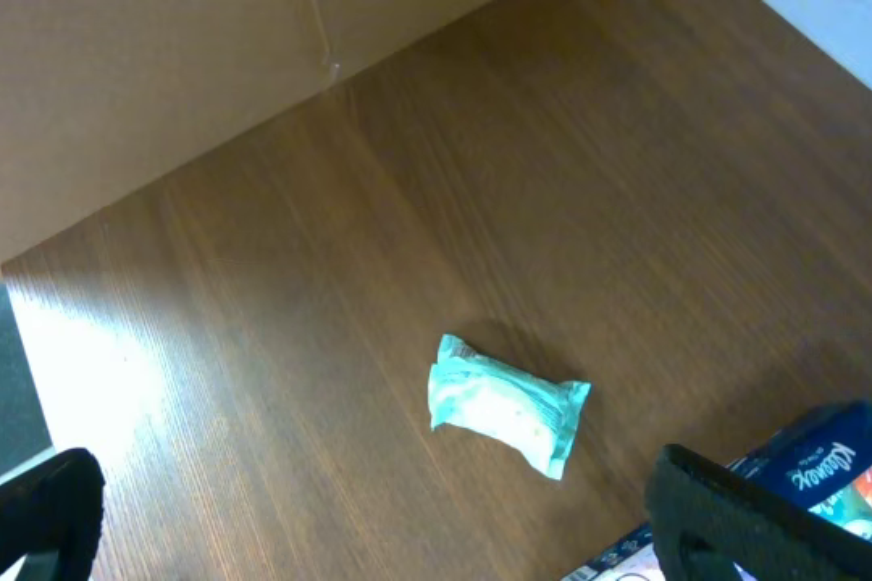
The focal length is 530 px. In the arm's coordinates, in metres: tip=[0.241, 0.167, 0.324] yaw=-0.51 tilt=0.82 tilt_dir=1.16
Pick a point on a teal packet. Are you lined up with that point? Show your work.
Teal packet: at (493, 401)
Where the gripper would land, going straight down: (435, 486)
Offset right in the image ≈ 0.046 m
Offset up in the image ≈ 0.060 m
Image right, in the arm's axes = (cos(yaw), sin(yaw)) = (cos(-0.51), sin(-0.51)) = (0.873, -0.488)
Image up, in the arm's axes = (-sin(yaw), cos(yaw)) = (0.488, 0.873)
Move = offset right × image right + offset up × image up = 0.046 × (0.873, -0.488) + 0.060 × (0.488, 0.873) = (0.069, 0.030) m
Goal = tip + move = (0.241, 0.167) + (0.069, 0.030) = (0.310, 0.197) m
Length of the move = √(0.069² + 0.030²) = 0.075 m
Lined up (within 0.02 m)? 0.075 ≥ 0.02, so no
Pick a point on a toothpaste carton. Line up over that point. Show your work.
Toothpaste carton: at (834, 462)
Where the gripper would land, going straight down: (435, 486)
Offset right in the image ≈ 0.257 m
Offset up in the image ≈ 0.016 m
Image right, in the arm's axes = (cos(yaw), sin(yaw)) = (cos(-0.51), sin(-0.51)) = (0.873, -0.488)
Image up, in the arm's axes = (-sin(yaw), cos(yaw)) = (0.488, 0.873)
Move = offset right × image right + offset up × image up = 0.257 × (0.873, -0.488) + 0.016 × (0.488, 0.873) = (0.232, -0.111) m
Goal = tip + move = (0.241, 0.167) + (0.232, -0.111) = (0.473, 0.056) m
Length of the move = √(0.232² + (-0.111)²) = 0.257 m
Lined up to begin with (within 0.02 m)? 0.257 ≥ 0.02, so no
